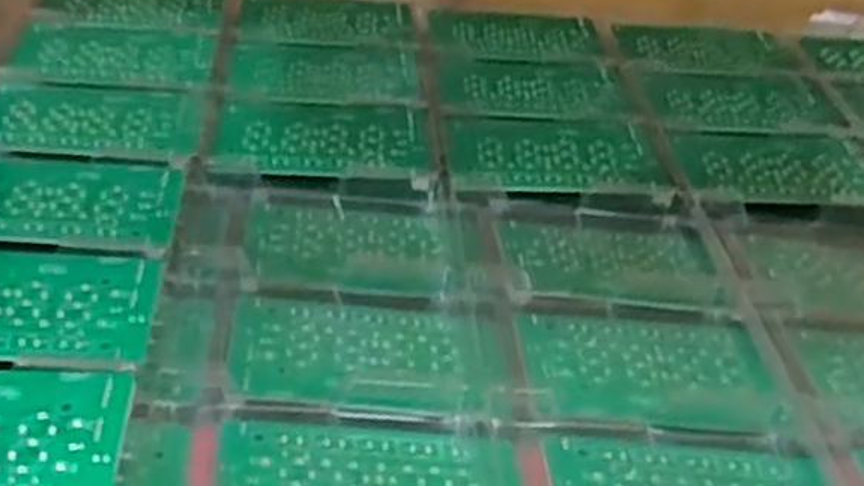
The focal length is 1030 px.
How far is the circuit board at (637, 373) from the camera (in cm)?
41.4
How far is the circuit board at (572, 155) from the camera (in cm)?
52.9
